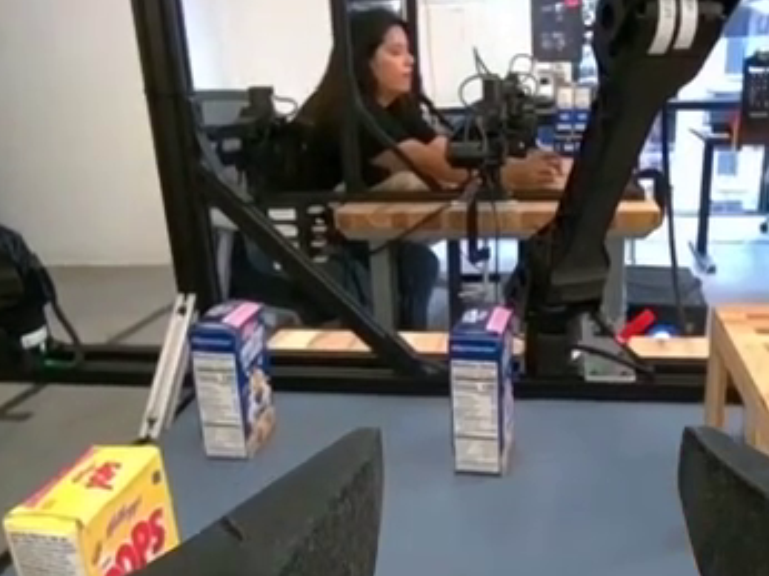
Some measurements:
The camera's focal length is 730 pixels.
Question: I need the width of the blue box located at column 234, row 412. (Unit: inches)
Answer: Approx. 2.5 inches

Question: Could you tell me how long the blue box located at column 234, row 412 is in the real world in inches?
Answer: Approx. 5.0 inches

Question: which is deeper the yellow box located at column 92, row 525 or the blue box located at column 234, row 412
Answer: The blue box

